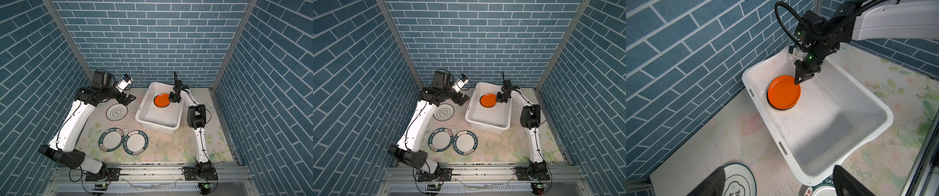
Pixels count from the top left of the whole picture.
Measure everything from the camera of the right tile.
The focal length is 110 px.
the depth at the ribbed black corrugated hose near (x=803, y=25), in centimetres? Roughly 29.5 centimetres
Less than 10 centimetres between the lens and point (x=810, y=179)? No
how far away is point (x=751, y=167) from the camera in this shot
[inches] Roughly 16.8 inches
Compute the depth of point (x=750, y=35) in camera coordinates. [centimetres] Roughly 46.1 centimetres
